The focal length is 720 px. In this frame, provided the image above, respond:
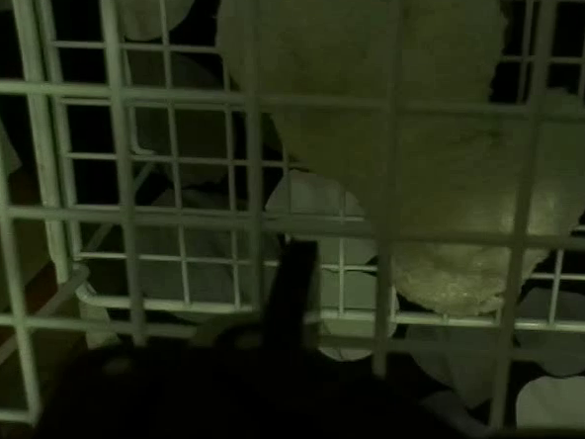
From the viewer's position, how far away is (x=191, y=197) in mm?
550

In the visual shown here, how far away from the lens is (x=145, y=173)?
0.536 meters

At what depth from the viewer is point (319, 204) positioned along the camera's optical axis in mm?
504

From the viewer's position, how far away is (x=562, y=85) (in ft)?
1.521

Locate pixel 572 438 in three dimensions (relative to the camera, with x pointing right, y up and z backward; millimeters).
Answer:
(36, -28, -91)

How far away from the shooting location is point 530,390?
57.4cm

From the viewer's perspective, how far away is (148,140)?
529 mm

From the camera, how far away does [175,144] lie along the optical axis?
0.501 metres

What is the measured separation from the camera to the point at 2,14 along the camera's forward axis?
1.695ft

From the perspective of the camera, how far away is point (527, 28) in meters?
0.433
